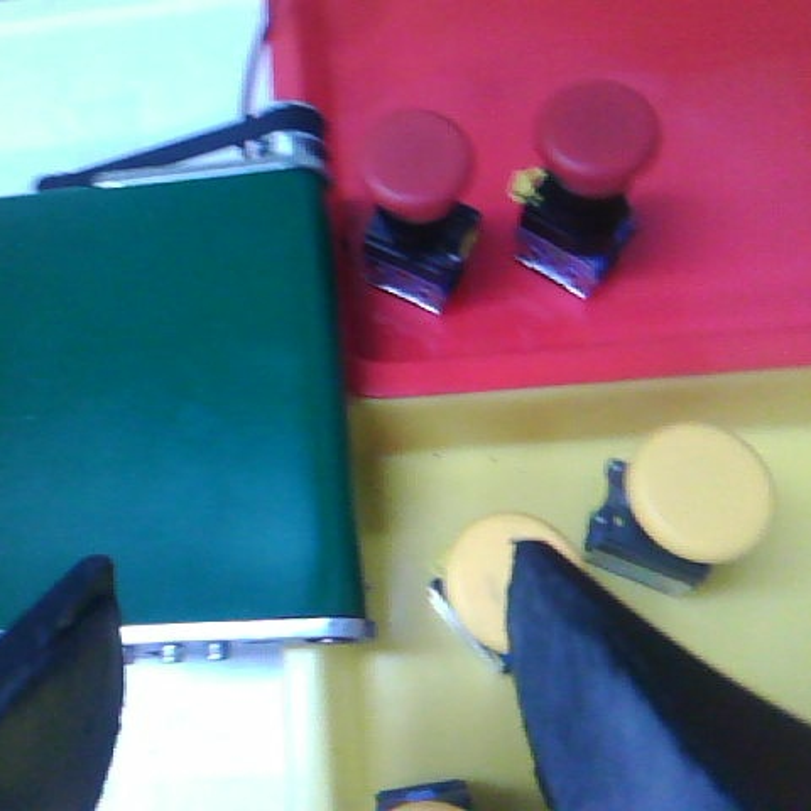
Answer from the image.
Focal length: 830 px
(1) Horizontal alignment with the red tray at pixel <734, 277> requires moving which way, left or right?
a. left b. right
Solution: b.
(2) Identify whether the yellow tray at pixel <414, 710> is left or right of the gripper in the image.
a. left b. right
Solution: b.
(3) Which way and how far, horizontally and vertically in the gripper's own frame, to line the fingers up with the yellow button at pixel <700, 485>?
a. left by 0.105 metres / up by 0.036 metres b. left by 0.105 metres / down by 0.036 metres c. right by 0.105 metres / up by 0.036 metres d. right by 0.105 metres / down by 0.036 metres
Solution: d.
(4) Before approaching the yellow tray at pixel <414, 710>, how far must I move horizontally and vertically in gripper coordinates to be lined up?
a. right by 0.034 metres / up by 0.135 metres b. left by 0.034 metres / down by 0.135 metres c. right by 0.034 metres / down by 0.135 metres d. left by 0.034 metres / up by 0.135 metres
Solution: c.
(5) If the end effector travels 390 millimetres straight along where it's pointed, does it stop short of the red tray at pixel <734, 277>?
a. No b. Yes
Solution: a.
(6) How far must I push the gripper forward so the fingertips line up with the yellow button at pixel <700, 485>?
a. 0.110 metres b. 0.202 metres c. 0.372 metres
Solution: a.
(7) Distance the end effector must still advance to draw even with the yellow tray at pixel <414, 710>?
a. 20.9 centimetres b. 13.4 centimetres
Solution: b.
